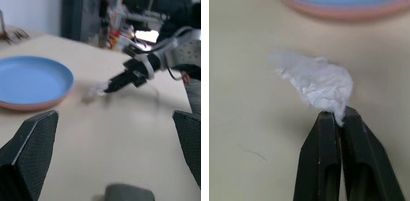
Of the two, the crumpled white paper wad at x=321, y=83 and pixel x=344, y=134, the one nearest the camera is pixel x=344, y=134.
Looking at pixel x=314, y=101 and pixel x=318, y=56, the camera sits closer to pixel x=314, y=101.
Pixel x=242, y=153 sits 0.12 metres from the camera.
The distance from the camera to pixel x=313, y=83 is 0.10 metres.
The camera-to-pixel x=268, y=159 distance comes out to 0.11 metres.
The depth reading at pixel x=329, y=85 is 0.09 metres.
